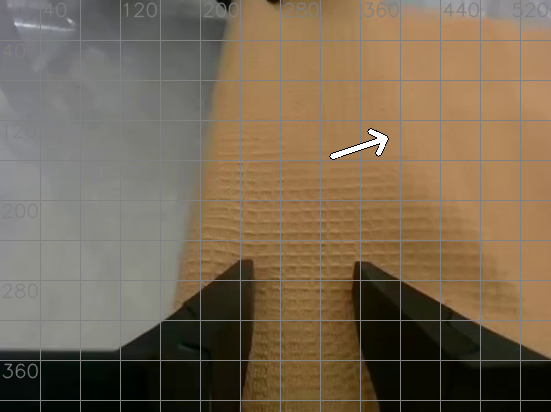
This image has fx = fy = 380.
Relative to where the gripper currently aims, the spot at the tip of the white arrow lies 4cm right and 3cm up.
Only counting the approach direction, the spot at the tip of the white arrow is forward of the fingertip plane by 6cm.
